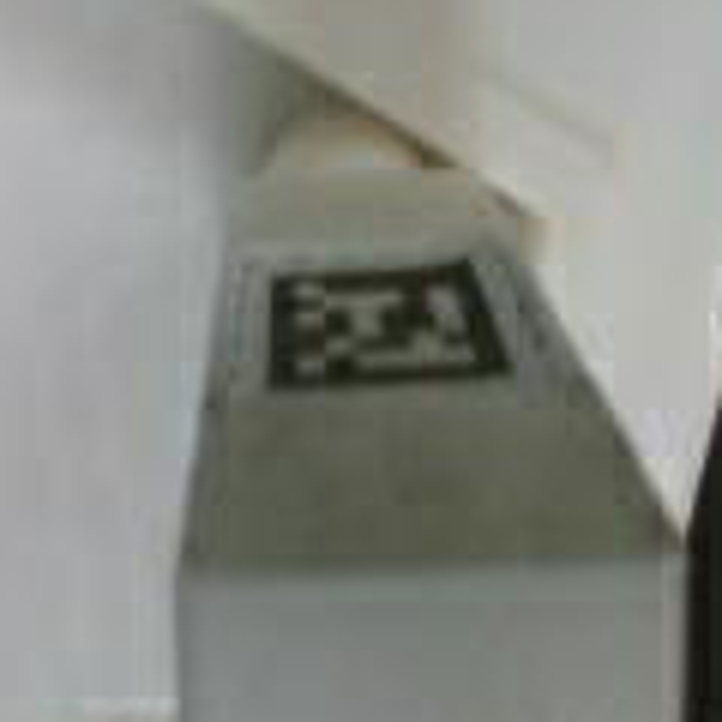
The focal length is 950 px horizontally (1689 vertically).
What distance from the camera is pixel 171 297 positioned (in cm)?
14.6

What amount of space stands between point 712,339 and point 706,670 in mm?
52

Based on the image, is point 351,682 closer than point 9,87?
Yes

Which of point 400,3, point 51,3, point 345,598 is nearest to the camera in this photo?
point 345,598

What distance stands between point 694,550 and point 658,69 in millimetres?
60

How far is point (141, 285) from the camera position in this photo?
14.6cm

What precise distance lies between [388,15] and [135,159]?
4.6cm

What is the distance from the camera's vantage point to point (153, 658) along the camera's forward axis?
15.6 cm

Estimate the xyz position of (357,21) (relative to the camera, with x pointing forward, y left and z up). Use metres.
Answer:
(0.117, 0.000, 0.024)

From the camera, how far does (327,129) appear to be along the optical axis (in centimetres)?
13.6

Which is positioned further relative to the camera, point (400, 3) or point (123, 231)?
point (123, 231)

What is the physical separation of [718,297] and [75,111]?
0.092 meters

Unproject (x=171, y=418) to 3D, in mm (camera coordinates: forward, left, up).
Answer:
(150, 30, -5)

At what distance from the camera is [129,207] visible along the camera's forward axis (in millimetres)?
143

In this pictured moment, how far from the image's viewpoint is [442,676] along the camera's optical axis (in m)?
0.066

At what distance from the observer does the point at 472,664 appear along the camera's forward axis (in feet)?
0.218

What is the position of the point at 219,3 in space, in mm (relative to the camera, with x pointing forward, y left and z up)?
(115, 17, 25)

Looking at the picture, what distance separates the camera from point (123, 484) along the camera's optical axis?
0.151m

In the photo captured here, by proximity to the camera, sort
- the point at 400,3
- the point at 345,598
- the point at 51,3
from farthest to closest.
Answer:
1. the point at 51,3
2. the point at 400,3
3. the point at 345,598

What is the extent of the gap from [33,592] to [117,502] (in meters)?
0.016

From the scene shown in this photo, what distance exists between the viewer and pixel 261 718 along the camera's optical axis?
6.6 cm

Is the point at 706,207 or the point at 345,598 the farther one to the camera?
the point at 706,207
